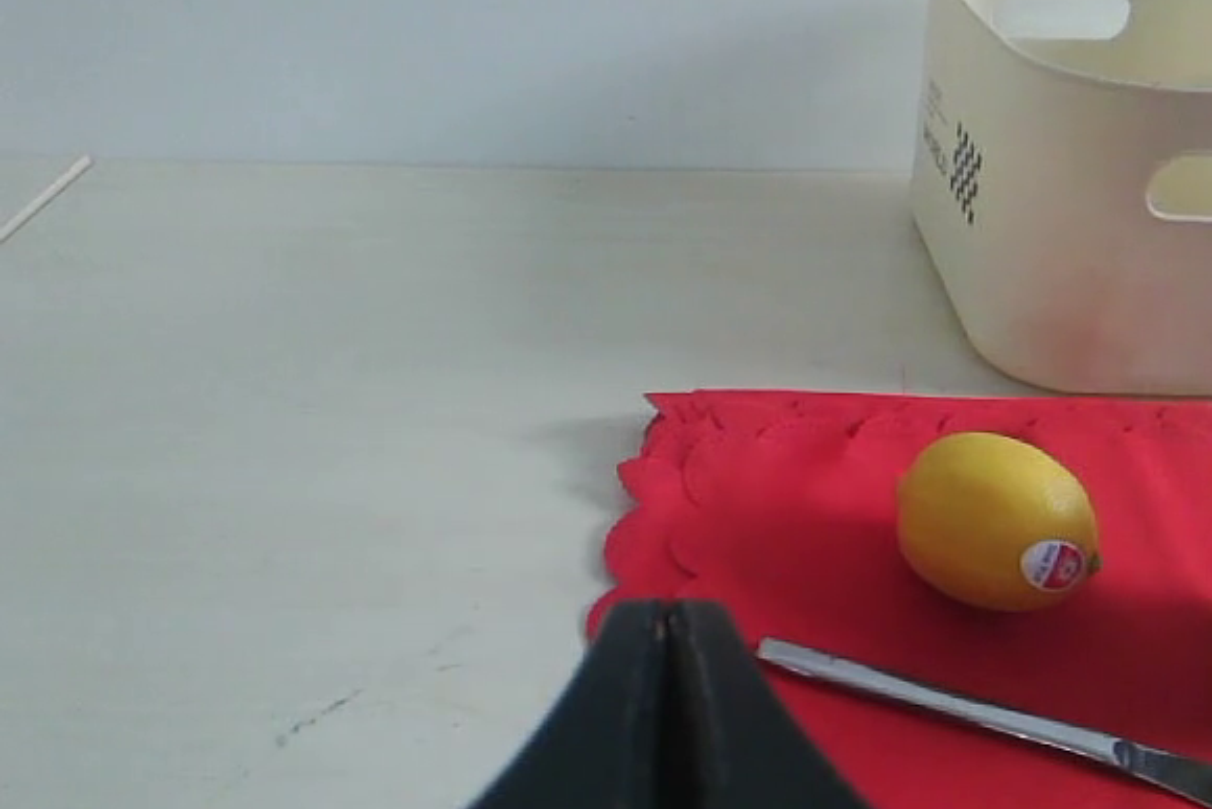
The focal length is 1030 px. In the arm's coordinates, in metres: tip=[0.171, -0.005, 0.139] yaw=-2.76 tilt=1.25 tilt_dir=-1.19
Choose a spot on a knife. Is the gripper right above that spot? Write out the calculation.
Knife: at (1045, 730)
Where the gripper would land: below the picture
Gap right in the picture ≈ 0.111 m
Gap up in the picture ≈ 0.105 m
Picture right, in the arm's axes = (cos(yaw), sin(yaw)) = (cos(-2.76), sin(-2.76)) = (-0.928, -0.372)
Picture up, in the arm's axes = (-sin(yaw), cos(yaw)) = (0.372, -0.928)
Move = gap right × picture right + gap up × picture up = 0.111 × (-0.928, -0.372) + 0.105 × (0.372, -0.928) = (-0.064, -0.139) m
New position = tip + move = (0.171, -0.005) + (-0.064, -0.139) = (0.107, -0.144) m
Distance to move = √((-0.064)² + (-0.139)²) = 0.153 m
Lined up (within 0.02 m)? 0.153 ≥ 0.02, so no
